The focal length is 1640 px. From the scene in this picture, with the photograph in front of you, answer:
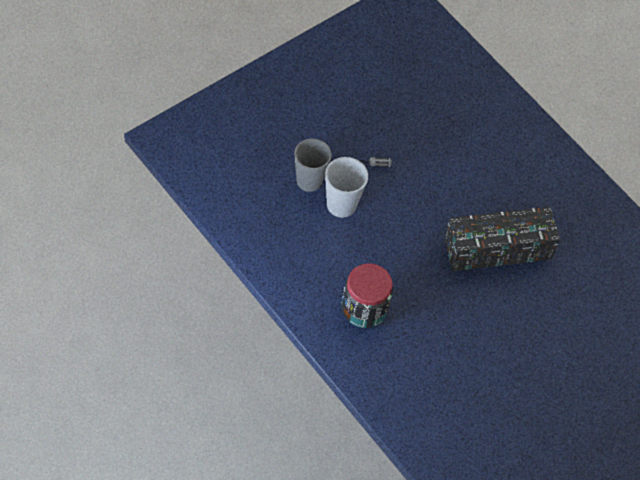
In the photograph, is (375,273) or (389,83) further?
(389,83)

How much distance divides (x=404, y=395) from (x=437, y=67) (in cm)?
72.9

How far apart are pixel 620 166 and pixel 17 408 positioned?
1.587 metres

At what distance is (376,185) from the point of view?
312.4 centimetres

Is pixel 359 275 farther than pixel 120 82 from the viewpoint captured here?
No

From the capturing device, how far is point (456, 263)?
301.6cm

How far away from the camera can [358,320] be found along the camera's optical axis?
2.939 meters

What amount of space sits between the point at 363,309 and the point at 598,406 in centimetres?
45.3

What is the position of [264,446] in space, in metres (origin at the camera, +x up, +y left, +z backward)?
(-0.455, 0.122, -3.626)

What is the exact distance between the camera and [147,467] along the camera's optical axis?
3578 millimetres

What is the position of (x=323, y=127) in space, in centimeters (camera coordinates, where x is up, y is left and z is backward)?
(21.8, -0.7, -318.3)

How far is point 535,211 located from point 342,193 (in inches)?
14.19

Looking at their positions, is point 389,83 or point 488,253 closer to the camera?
point 488,253

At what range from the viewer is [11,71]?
408.7cm

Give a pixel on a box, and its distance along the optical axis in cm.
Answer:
(501,238), 299.7 cm

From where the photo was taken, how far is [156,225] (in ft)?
12.772

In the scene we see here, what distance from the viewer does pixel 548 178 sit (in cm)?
316.4

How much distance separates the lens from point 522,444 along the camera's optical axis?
113.08 inches
